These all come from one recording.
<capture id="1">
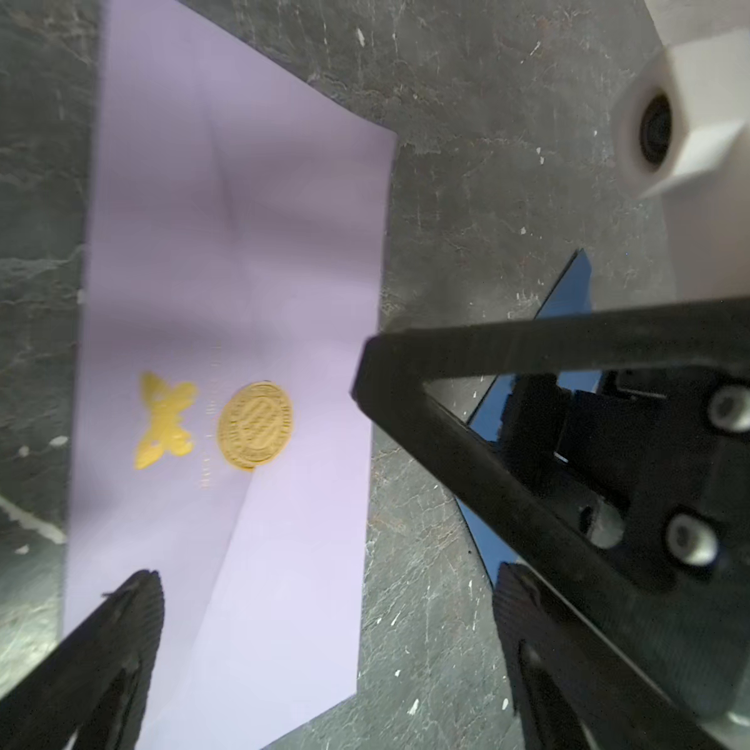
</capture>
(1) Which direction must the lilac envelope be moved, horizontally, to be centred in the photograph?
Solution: Right.
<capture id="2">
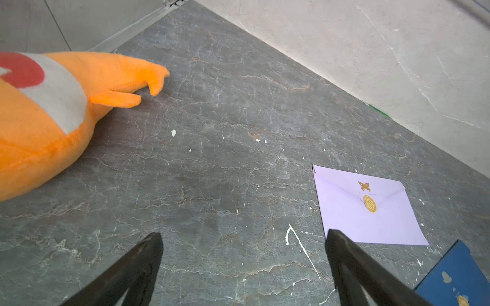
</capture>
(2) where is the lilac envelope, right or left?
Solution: Right.
